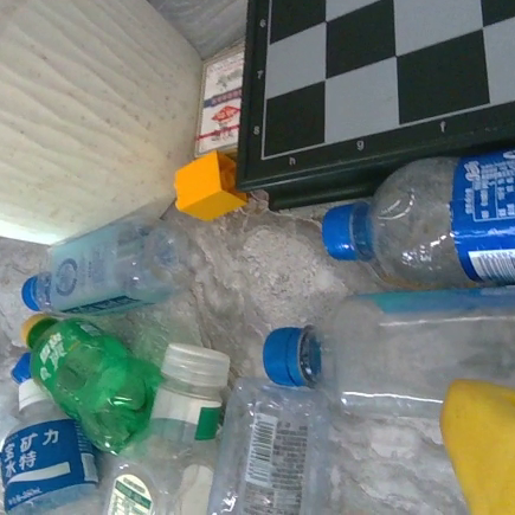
Operator: A curtain is lowered over the photo from its top edge. Which of the frosted bottle at 386,354 or the blue-labelled bottle at 496,218 gets covered first?
Robot: the blue-labelled bottle
Operator: Would a depth camera at this viewpoint give the blue-capped bottle at 49,470 a greater depth reading than the blue-labelled bottle at 496,218?
Robot: yes
Operator: If the robot grabbed the frosted bottle at 386,354 when it meant to grab the blue-capped bottle at 49,470, did it err to the right or left?
Robot: right
Operator: If each object's y is its pixel distance from the top edge of the image, which is nearer zero, the blue-labelled bottle at 496,218 or the blue-capped bottle at 49,470?
Robot: the blue-labelled bottle
Operator: Where would you grab the blue-labelled bottle at 496,218, its right or left side, to pull it out toward the nearest side edge of the image?
Robot: right
Operator: If one sentence says the blue-capped bottle at 49,470 is not left of centre and another says the blue-capped bottle at 49,470 is not right of centre, which sentence is correct, the first or the second?
Robot: the second
